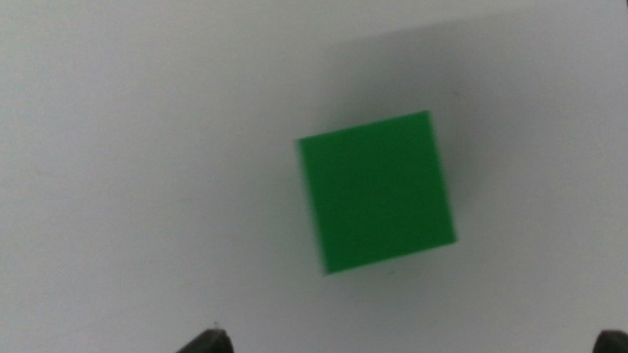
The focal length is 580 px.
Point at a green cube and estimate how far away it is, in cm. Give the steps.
Location: (377, 190)
Opposite edges: (309, 207), (444, 177)
Apparent size = sqrt((444 - 309)**2 + (207 - 177)**2) = 138 px
True size ~ 4.9 cm
Distance from the camera = focal length * true size / apparent size = 580 * 4.9 / 138 = 20.6 cm
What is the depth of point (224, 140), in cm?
25.0
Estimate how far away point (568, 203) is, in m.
0.263
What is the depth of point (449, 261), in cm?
26.0
